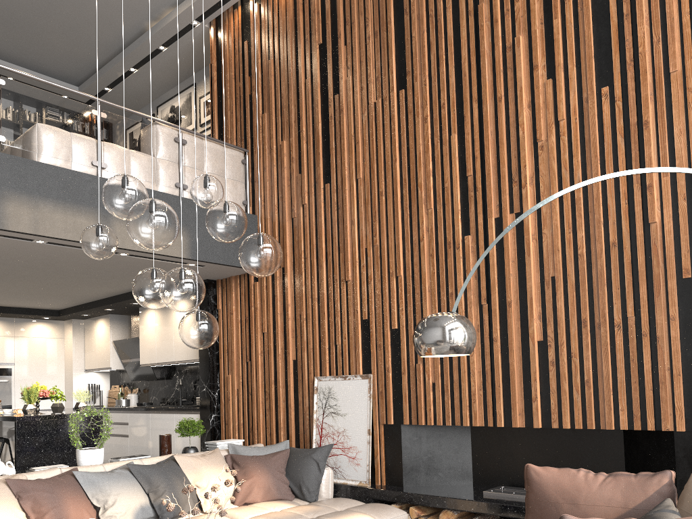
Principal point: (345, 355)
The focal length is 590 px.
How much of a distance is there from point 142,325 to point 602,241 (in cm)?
624

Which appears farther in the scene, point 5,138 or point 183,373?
point 183,373

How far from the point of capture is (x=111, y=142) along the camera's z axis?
5.34m

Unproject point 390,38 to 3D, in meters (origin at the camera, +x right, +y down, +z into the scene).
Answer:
(0.39, -2.82, 5.26)

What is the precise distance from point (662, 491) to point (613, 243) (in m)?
1.80

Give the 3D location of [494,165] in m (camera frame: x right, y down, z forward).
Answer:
(1.15, -1.48, 4.59)

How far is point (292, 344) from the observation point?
608cm

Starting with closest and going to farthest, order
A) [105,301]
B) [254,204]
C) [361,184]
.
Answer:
[361,184]
[254,204]
[105,301]

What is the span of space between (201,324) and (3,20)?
6399 millimetres

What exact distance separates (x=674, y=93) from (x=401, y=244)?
2.25m

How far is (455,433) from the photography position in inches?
205

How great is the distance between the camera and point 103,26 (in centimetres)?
741

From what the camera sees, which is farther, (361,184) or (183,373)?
(183,373)

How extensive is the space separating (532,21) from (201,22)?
14.4 ft

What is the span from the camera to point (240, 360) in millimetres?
6650

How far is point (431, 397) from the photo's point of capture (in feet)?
16.2

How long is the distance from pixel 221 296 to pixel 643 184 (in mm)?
4576

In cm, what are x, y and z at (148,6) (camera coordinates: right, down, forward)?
(-236, -417, 706)

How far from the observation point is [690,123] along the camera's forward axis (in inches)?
145

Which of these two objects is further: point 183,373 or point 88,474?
point 183,373

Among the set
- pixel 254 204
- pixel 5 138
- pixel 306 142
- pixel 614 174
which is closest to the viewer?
pixel 614 174

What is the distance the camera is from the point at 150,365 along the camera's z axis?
808cm

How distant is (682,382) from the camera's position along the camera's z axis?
3.70 meters
